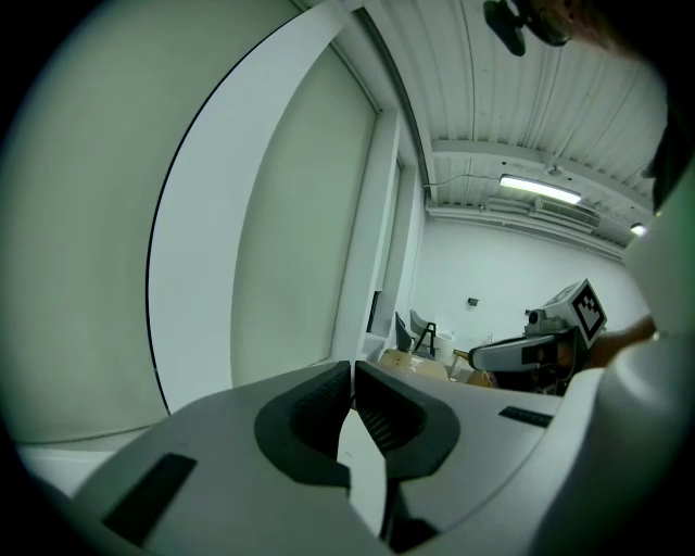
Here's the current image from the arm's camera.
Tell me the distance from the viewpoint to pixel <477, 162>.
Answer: Around 162.7 centimetres
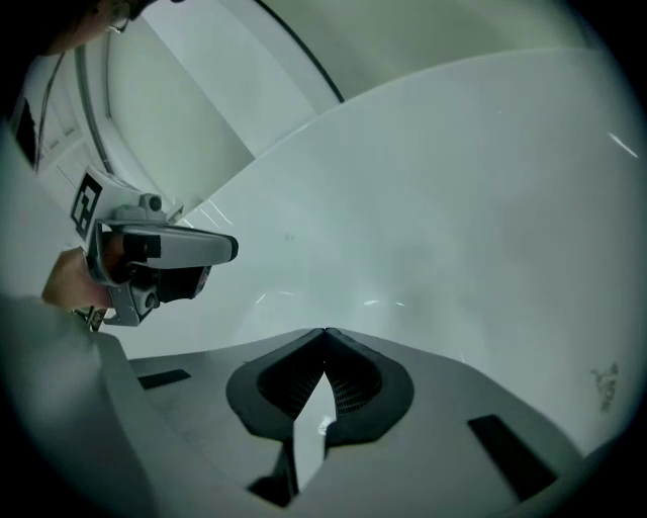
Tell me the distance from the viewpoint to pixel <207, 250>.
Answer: Around 11.5 centimetres
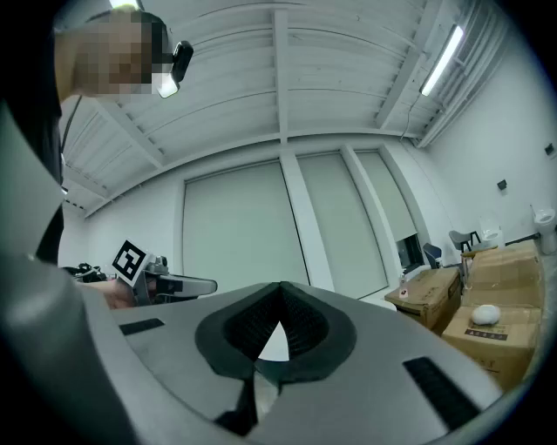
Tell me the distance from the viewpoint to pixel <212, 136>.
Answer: Around 159.6 centimetres
